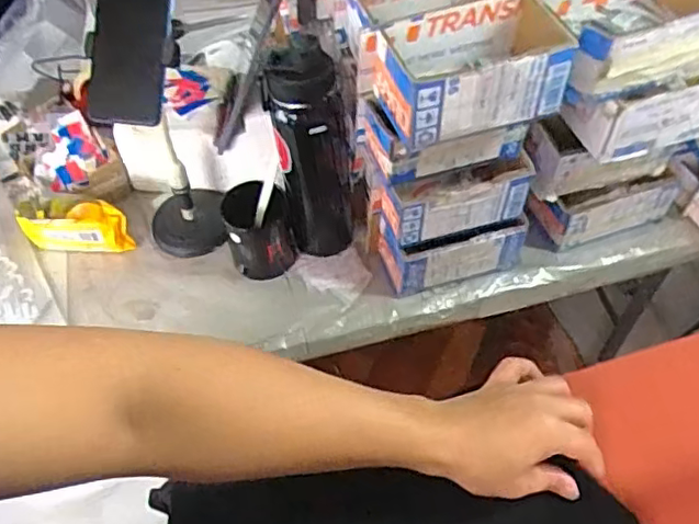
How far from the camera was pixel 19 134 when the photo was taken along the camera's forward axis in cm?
92.2

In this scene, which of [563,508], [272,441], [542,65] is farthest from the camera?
[542,65]

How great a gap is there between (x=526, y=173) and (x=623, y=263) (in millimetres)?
236

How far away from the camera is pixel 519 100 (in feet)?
1.941

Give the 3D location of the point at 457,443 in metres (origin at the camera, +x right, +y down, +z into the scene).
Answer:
(0.073, 0.125, 0.450)

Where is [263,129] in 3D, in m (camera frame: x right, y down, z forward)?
(-0.109, -0.166, 0.812)

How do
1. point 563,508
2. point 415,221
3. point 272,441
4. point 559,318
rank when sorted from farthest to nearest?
point 559,318
point 415,221
point 563,508
point 272,441

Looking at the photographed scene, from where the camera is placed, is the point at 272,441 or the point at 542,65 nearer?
the point at 272,441

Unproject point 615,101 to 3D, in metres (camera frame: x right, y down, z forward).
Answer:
(0.258, -0.157, 0.657)

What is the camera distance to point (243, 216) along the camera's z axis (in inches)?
31.69

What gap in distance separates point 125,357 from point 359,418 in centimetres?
15.9

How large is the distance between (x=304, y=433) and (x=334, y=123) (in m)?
0.382

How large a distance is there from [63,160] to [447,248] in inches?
21.53

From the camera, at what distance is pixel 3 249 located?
0.830 metres

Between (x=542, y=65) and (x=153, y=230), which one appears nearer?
(x=542, y=65)

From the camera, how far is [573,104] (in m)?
0.637

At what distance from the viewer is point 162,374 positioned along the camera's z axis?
356mm

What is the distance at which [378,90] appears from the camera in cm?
63.0

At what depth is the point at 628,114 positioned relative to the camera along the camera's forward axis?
66.5 centimetres

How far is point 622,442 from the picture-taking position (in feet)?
1.748

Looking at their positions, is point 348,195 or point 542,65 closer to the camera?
point 542,65

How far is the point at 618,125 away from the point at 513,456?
379 millimetres

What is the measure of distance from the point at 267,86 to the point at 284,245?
200 millimetres
